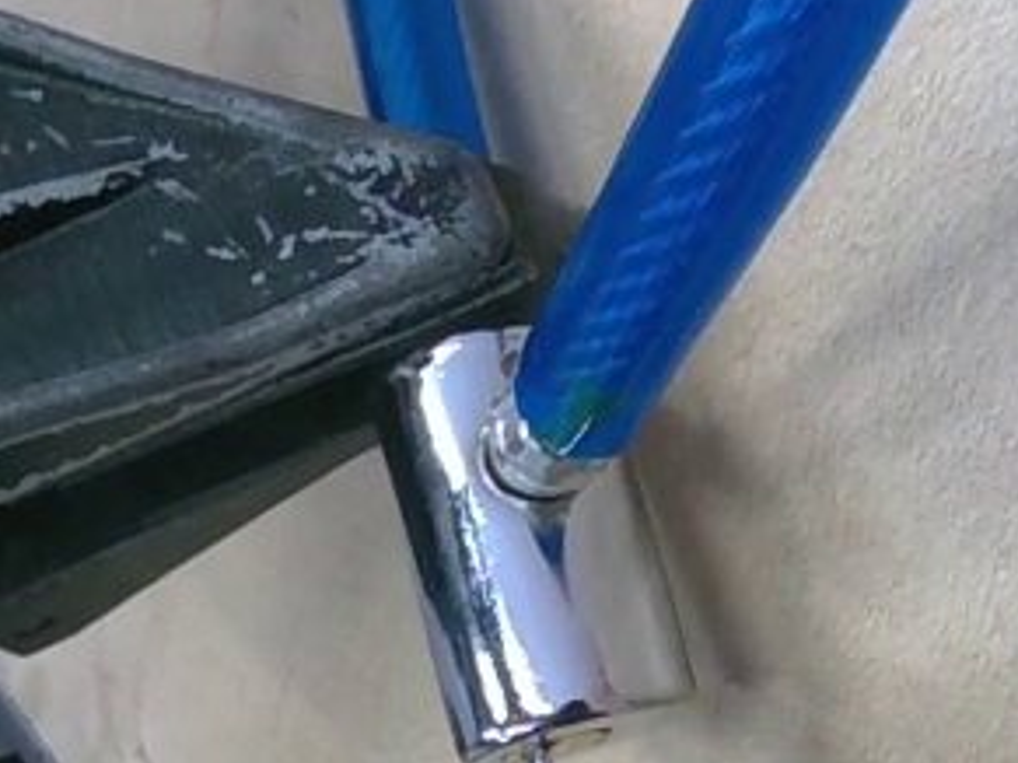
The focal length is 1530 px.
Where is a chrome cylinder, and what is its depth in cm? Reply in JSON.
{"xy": [547, 614], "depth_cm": 14.2}
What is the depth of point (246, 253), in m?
0.146
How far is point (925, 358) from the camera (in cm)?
13.4
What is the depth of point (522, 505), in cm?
14.4
